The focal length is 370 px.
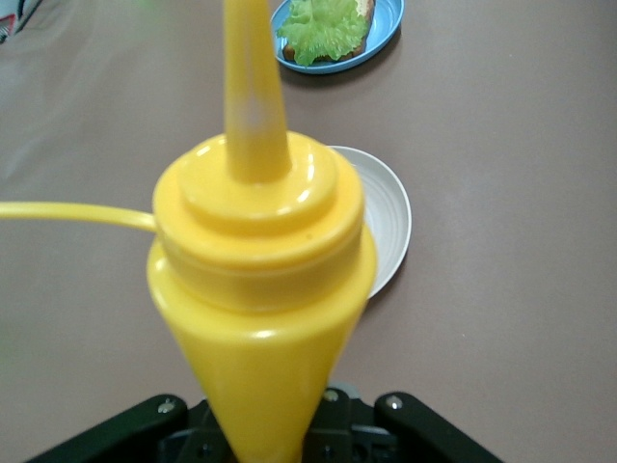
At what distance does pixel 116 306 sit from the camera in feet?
1.456

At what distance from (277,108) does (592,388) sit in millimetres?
350

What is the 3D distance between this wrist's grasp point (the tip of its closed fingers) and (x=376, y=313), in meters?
0.210

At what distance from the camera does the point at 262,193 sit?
0.072m

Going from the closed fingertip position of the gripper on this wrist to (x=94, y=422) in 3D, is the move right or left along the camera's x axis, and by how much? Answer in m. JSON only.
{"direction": "left", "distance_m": 0.216}

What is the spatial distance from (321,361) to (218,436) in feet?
0.108

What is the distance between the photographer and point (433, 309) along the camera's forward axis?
0.347 metres

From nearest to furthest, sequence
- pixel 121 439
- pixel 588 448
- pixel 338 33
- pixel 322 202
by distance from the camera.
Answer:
pixel 322 202 < pixel 121 439 < pixel 588 448 < pixel 338 33

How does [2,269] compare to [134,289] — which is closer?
[134,289]

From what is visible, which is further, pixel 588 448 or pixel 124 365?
pixel 124 365

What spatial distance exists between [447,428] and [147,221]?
22.7cm

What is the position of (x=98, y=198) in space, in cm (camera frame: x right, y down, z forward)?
(-30.3, -5.0, 53.0)

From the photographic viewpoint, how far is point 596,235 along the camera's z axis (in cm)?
33.7

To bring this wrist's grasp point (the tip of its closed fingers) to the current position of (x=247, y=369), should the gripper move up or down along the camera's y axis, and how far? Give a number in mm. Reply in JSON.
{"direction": "up", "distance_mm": 31}

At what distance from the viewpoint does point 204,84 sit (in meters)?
0.577

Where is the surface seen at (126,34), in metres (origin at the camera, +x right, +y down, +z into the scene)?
(-0.347, -0.375, 0.697)

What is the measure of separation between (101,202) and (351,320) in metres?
0.537

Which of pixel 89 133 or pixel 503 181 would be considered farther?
pixel 89 133

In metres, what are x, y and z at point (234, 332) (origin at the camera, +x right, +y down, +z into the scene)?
(-0.015, 0.019, 0.072)

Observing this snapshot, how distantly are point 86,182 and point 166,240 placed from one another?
574mm

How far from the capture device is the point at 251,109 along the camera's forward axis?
6.7 centimetres

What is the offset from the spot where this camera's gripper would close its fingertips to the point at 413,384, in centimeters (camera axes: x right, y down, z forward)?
(10.0, 7.3, 16.1)

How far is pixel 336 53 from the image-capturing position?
49.5cm

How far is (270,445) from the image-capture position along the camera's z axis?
95 mm

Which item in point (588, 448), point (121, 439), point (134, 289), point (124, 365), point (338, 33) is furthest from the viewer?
point (338, 33)

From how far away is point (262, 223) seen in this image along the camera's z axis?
69 millimetres

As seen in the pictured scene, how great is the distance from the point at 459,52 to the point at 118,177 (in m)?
0.496
